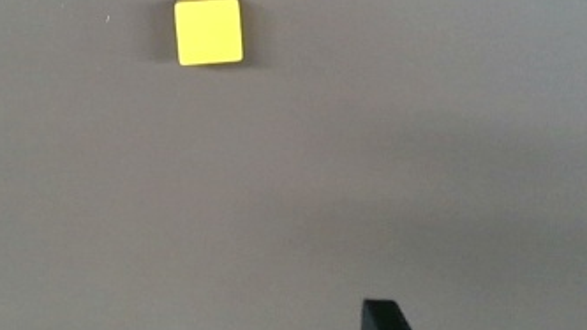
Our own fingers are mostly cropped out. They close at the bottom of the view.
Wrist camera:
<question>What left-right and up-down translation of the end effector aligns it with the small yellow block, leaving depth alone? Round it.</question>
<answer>About 1 cm right and 5 cm up.</answer>
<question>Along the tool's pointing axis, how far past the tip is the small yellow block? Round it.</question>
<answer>Approx. 39 cm.</answer>
